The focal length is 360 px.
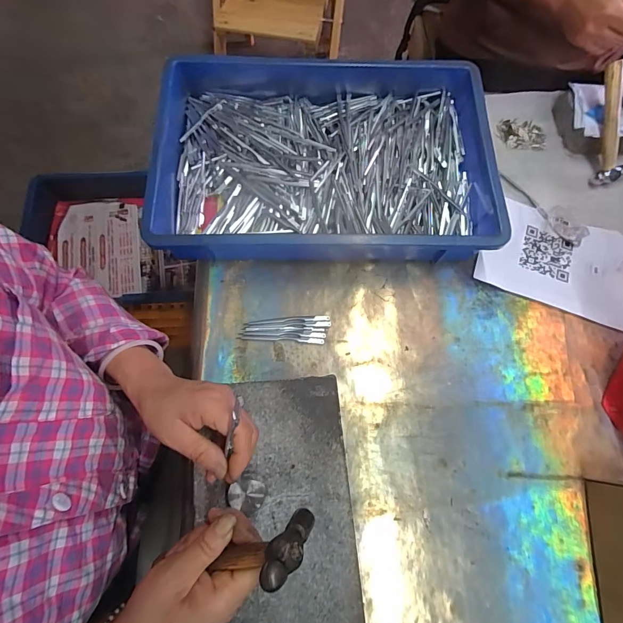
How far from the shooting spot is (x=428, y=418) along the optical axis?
434mm

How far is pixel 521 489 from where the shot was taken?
1.360 ft

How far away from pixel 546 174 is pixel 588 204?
7.3 cm

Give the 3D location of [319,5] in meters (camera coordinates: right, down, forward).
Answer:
(0.021, -0.850, 1.010)

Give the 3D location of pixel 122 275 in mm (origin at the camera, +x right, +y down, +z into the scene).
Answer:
(-401, -76, 771)

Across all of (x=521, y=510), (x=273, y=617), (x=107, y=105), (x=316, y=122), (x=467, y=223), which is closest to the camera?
(x=273, y=617)

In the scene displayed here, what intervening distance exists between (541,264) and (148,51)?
55.55 inches

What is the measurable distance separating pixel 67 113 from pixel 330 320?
1282 millimetres

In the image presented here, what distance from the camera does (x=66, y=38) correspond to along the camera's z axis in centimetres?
128.1

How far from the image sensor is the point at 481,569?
1.273 ft

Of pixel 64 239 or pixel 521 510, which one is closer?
pixel 521 510

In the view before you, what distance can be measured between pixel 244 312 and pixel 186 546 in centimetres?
26.1

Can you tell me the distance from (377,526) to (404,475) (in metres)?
0.06

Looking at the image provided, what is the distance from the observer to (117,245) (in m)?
0.78

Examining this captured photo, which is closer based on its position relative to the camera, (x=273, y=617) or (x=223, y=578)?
(x=223, y=578)

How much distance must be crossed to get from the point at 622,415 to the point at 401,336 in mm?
266

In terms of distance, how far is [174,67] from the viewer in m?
0.49

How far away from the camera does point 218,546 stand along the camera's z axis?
292 millimetres

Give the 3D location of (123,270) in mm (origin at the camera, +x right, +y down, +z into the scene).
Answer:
(-399, -87, 773)

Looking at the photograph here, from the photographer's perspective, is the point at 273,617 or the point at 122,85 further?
the point at 122,85

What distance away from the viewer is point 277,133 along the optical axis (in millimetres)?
515

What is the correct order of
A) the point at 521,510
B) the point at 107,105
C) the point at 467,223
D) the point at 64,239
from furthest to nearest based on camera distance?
the point at 107,105
the point at 64,239
the point at 467,223
the point at 521,510

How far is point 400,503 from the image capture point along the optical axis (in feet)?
1.33
